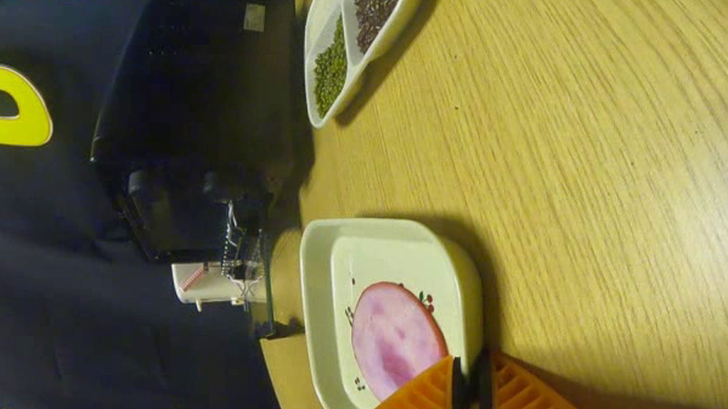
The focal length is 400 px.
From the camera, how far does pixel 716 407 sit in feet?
0.181

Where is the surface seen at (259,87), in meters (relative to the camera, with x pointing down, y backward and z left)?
(-0.116, -0.332, 0.099)

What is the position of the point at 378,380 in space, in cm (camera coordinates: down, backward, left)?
(10.8, -19.4, -0.3)

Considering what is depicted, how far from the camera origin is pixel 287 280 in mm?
439

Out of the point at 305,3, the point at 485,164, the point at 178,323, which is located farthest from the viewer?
the point at 178,323

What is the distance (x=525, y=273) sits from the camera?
120 mm

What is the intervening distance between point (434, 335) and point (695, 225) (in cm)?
11.3

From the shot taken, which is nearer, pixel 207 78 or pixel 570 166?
pixel 570 166

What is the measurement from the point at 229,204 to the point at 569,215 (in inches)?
13.13

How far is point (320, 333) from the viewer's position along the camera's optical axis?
10.16 inches

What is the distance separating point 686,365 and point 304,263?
225mm

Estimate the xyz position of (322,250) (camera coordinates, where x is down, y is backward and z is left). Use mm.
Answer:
(34, -257, 28)

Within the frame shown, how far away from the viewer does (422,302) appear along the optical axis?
0.545 ft

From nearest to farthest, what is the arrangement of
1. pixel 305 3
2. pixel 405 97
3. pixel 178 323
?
pixel 405 97 < pixel 305 3 < pixel 178 323

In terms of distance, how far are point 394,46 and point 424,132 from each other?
0.068 meters

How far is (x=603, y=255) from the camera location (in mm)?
92

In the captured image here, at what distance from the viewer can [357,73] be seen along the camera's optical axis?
203mm

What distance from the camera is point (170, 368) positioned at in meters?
1.167

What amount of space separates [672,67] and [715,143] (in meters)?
0.025

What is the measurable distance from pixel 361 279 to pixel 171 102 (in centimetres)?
22.8

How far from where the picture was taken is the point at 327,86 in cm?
26.5

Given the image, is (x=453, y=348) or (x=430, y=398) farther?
(x=453, y=348)

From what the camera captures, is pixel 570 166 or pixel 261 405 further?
pixel 261 405
